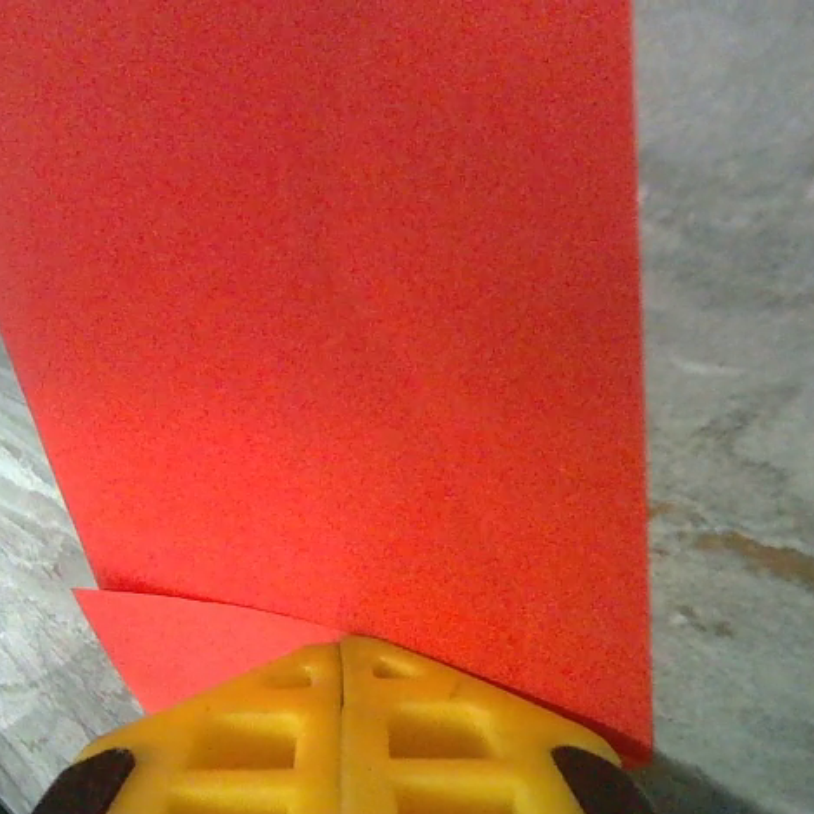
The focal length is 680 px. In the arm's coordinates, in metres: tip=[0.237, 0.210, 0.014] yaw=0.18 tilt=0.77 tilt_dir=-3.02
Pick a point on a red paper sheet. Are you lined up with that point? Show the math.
Red paper sheet: pixel (304, 250)
Where the gripper would land, going straight down: (352, 666)
Error right in the image: about -0.004 m
Error up in the image: about 0.057 m
Image right, in the arm's axes = (cos(yaw), sin(yaw)) = (cos(0.18), sin(0.18)) = (0.984, 0.179)
Image up, in the arm's axes = (-sin(yaw), cos(yaw)) = (-0.179, 0.984)
Move = error right * image right + error up * image up = -0.004 * (0.984, 0.179) + 0.057 * (-0.179, 0.984) = (-0.014, 0.055) m
Target = tip + move = (0.237, 0.210) + (-0.014, 0.055) = (0.223, 0.265) m
Distance to move = sqrt((-0.014)^2 + 0.055^2) = 0.057 m
Lined up (within 0.02 m)? 0.057 >= 0.02, so no
